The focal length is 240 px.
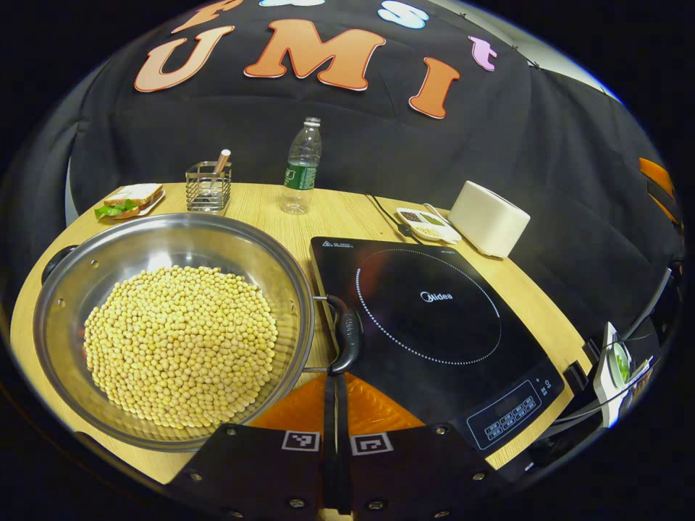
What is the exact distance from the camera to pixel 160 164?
49.5cm

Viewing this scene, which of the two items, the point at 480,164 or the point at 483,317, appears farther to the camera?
the point at 480,164

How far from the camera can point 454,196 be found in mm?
864

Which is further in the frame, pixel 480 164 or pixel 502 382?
pixel 480 164

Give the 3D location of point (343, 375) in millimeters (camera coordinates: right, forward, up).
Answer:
(-2, 127, -81)

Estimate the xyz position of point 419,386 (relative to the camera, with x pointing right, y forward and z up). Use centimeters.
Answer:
(6.0, 15.7, -11.6)

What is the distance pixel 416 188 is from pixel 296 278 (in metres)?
0.746

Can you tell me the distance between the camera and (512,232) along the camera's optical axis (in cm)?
46.8

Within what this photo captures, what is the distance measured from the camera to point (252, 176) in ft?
2.081

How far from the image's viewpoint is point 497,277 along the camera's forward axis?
444 millimetres

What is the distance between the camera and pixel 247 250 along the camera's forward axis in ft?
0.808

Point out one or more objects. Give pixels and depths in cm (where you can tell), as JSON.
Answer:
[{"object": "wire holder", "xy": [208, 187]}, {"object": "wide steel pot", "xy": [90, 275]}, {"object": "water bottle", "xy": [300, 166]}, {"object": "white toaster", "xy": [489, 218], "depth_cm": 49.1}, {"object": "plate", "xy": [154, 203], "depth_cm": 34.0}, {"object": "black induction cooktop", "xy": [429, 319], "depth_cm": 22.5}]

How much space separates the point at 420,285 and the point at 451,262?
107mm

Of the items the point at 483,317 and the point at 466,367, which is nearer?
the point at 466,367

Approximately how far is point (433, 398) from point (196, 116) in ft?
2.750

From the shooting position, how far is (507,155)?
2.452 feet

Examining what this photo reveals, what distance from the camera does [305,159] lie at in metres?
0.397

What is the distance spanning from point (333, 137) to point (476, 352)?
27.39 inches
